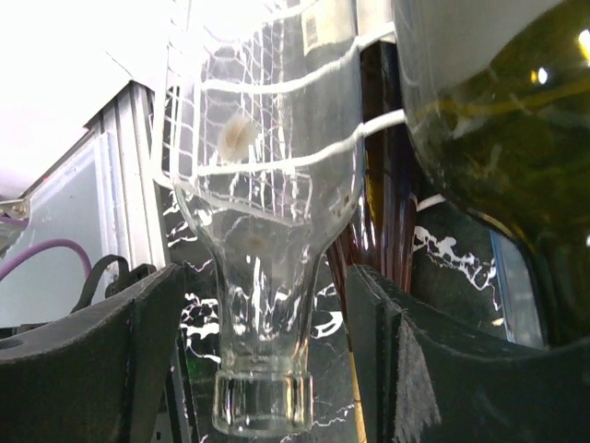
Q: What is the distance between the camera and the point at x=181, y=293?
A: 0.139 meters
Q: What is the distance between the camera and the point at x=508, y=178?
A: 0.082 meters
Q: What is the distance between the camera and the point at x=230, y=386?
A: 0.127 meters
Q: What is the distance between the camera and the point at x=575, y=54?
A: 0.073 meters
Q: What is the distance between the camera and the point at x=504, y=202?
A: 0.083 meters
Q: What is the distance between the camera and the point at x=94, y=289?
A: 0.320 meters
Q: Let me check the distance from the point at x=575, y=54 to the point at x=504, y=202.
A: 0.029 meters
